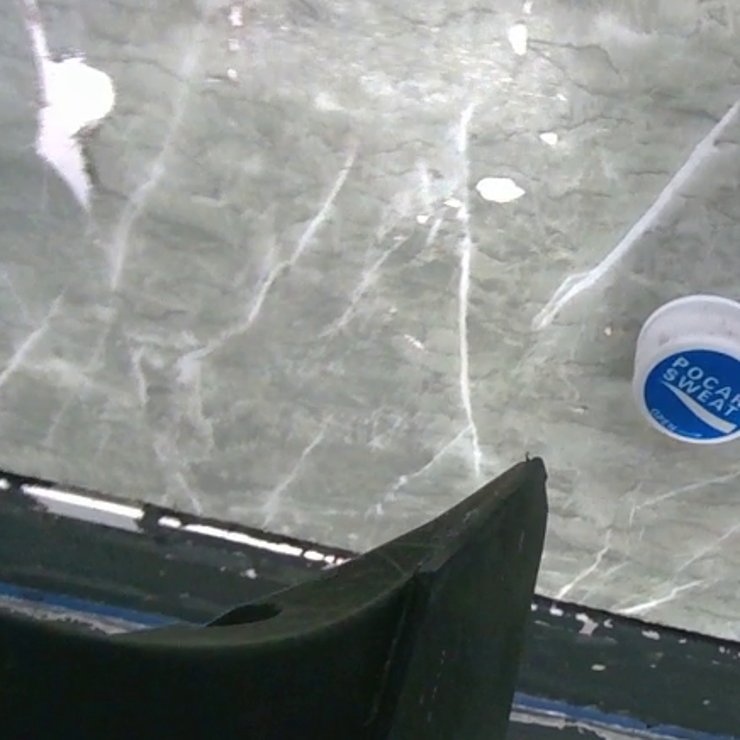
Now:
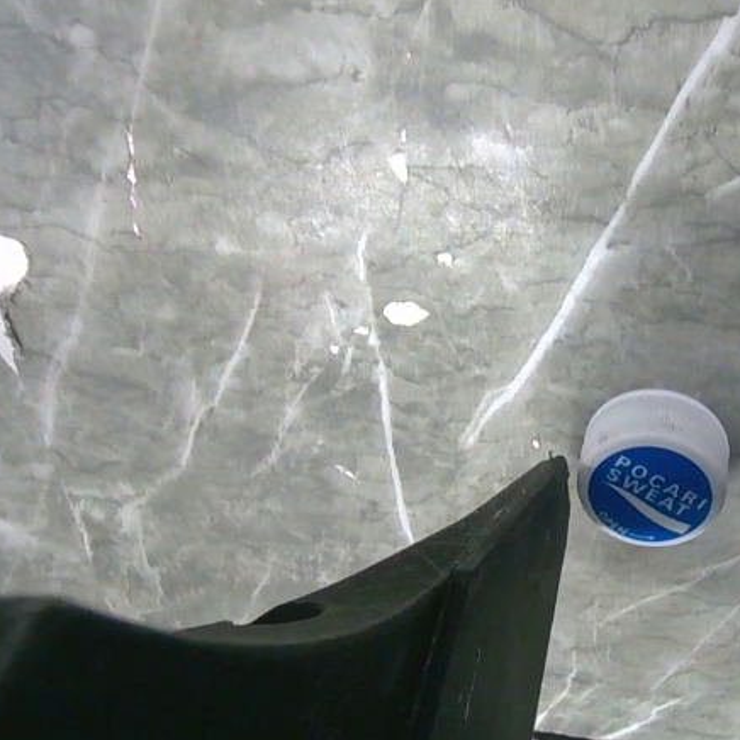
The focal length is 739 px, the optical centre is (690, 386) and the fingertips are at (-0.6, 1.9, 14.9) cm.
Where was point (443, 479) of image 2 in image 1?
[510, 357]
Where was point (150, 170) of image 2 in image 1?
[255, 13]
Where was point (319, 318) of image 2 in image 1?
[411, 186]
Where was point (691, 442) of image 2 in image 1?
out of view
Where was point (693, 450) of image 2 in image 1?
out of view
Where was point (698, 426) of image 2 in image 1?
out of view
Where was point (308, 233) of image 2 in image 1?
[413, 97]
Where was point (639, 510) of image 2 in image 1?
[689, 408]
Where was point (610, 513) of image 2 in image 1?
[662, 410]
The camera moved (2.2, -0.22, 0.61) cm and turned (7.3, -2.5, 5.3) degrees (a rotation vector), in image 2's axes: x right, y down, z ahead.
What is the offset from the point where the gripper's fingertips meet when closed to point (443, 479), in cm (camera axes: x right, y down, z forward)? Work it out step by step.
Same point in image 1: (510, 357)
Lens distortion: small
Corrected for the turn = (510, 357) rotated by (-7.3, 2.5, -5.3) degrees = (546, 466)
Disparity in x = 546 - 443 = 103 px
Pixels from centre = 546 - 690 = -144 px
Depth = (focal length * move right - pixels from centre * move ahead) / disparity = (739 * 2.2 - (-144) * 0.61) / 103 = (1625.8 - (-87.84)) / 103 = 1713.64 / 103 = 16.6 cm
Right of the camera = (x - centre x) * depth / focal length = (443 - 690) * 16.6 / 739 = -5.5 cm
Down from the camera = (y - centre y) * depth / focal length = (479 - 386) * 16.6 / 739 = 2.1 cm
Offset = (right, down, depth) - fingertips = (-5.5, 2.1, 16.6) - (-0.6, 1.9, 14.9) = (-4.9, 0.2, 1.7) cm
If I closed now, would that point be between the fingertips? no
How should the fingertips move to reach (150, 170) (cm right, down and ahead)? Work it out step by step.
Same point in image 1: (255, 13)
Lens distortion: small
Corrected for the turn = (255, 13) rotated by (-7.3, 2.5, -5.3) degrees = (292, 168)
Disparity in x = 292 - 150 = 142 px
Pixels from centre = 292 - 690 = -398 px
Depth = (focal length * move right - pixels from centre * move ahead) / disparity = (739 * 2.2 - (-398) * 0.61) / 142 = (1625.8 - (-242.78)) / 142 = 1868.58 / 142 = 13.2 cm
Right of the camera: about -9.8 cm
Down from the camera: about -3.9 cm
Offset = (right, down, depth) - fingertips = (-9.8, -3.9, 13.2) - (-0.6, 1.9, 14.9) = (-9.2, -5.8, -1.7) cm
If I closed now, would that point be between the fingertips? no
